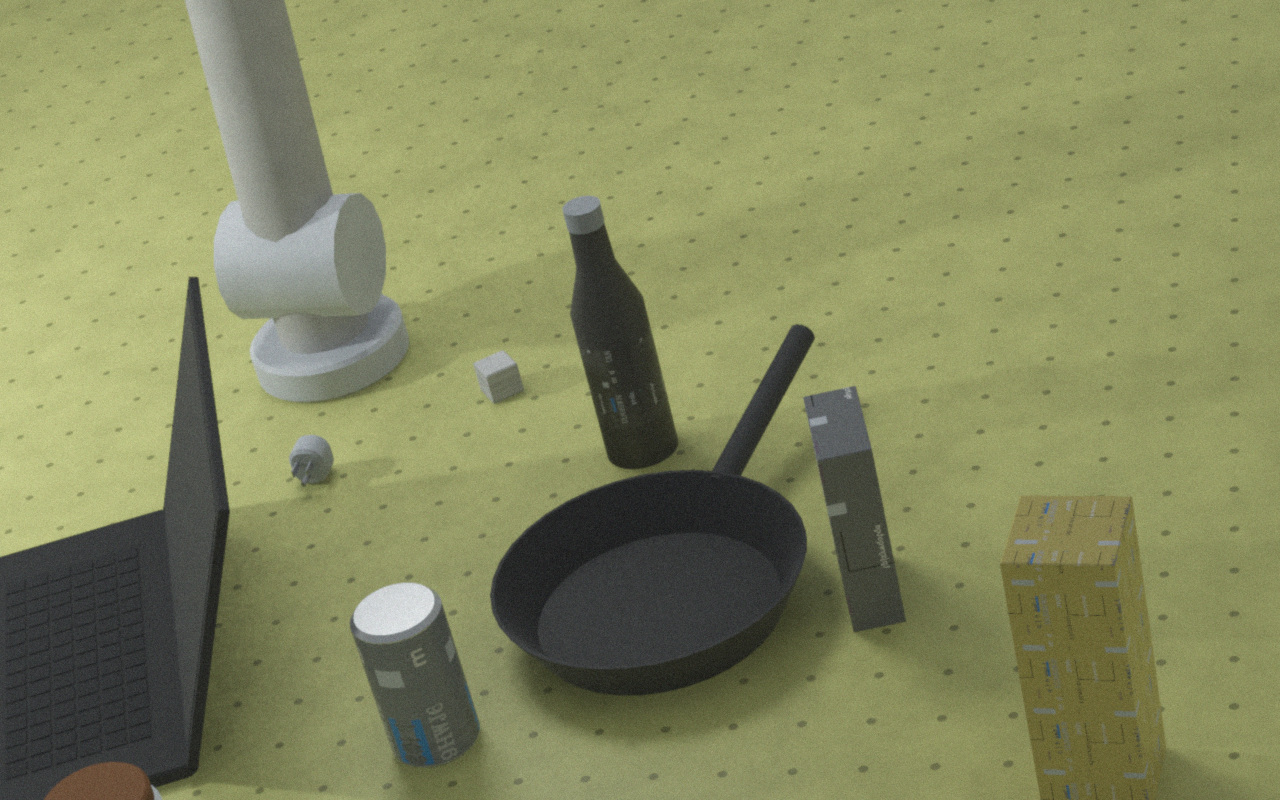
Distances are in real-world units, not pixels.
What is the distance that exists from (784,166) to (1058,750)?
3.188ft

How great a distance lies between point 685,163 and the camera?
259.0 centimetres

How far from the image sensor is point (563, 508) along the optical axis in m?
2.058

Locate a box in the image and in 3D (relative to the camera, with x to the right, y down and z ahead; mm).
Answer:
(855, 508), at (151, 76, 1865)

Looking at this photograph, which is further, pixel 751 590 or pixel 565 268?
pixel 565 268

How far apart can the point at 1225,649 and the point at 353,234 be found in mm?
879

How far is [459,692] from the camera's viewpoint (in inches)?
73.98

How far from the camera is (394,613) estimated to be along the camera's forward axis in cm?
185.1

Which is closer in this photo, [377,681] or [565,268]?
[377,681]

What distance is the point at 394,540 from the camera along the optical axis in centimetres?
214.9

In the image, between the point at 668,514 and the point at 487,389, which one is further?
the point at 487,389

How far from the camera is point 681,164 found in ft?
8.499

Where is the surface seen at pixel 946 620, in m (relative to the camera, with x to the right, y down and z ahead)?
(0.221, 0.159, 1.913)

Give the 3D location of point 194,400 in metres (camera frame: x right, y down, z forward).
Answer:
(-0.341, 0.000, 2.034)

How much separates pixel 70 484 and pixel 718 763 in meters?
0.762

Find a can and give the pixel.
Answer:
(415, 675)

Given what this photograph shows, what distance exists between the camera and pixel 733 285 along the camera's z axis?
7.791 ft

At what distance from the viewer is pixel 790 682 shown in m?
1.892

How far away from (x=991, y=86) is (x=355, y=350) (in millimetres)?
692
